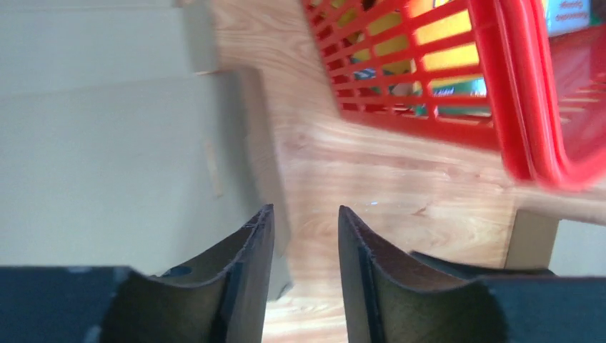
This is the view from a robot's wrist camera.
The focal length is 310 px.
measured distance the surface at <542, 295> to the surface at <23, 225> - 14 inches
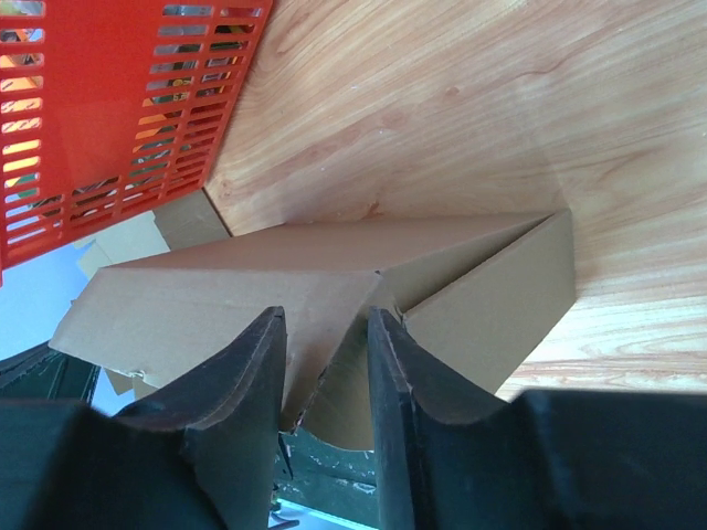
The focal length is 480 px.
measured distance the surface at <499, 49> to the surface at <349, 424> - 10 inches
